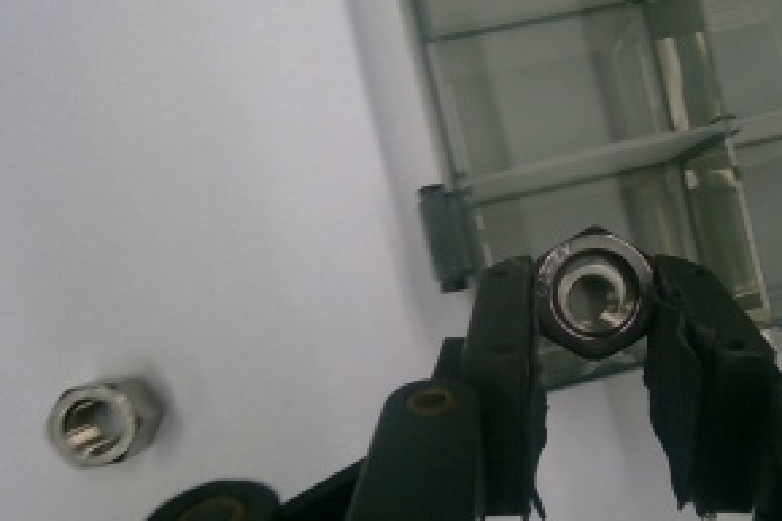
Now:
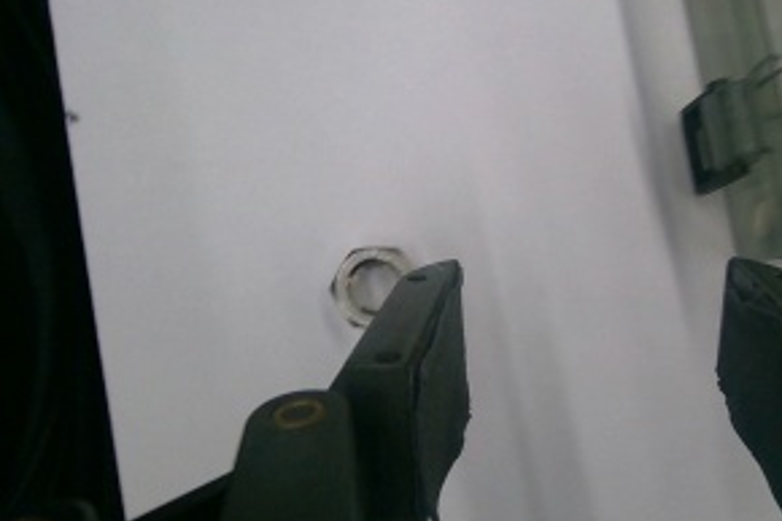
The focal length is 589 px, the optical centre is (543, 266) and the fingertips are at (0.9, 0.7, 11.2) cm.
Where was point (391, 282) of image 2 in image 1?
[117, 421]
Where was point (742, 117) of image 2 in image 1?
[458, 227]
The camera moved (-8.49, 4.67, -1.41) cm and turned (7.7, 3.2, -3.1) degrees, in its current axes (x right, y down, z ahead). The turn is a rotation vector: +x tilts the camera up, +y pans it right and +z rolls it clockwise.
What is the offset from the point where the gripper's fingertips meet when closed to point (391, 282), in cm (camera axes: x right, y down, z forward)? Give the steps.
Match in image 1: (117, 421)
Lens distortion: small
Corrected for the turn = (117, 421) rotated by (-7.7, -3.2, 3.1) degrees = (33, 492)
Shift in x = 33 - 391 = -358 px
Pixels from centre = 33 - 543 = -510 px
Depth = (focal length * move right - pixels from centre * move ahead) / shift = (589 * (-8.49) - (-510) * (-1.41)) / (-358) = (-5000.61 - 719.1) / (-358) = -5719.71 / (-358) = 16.0 cm
Right of the camera = (x - centre x) * depth / focal length = (391 - 543) * 16.0 / 589 = -4.1 cm
Down from the camera = (y - centre y) * depth / focal length = (282 - 266) * 16.0 / 589 = 0.4 cm
From the fingertips = (right, down, depth) - fingertips = (-4.1, 0.4, 16.0) - (0.9, 0.7, 11.2) = (-5.0, -0.3, 4.8) cm
Between the fingers? no
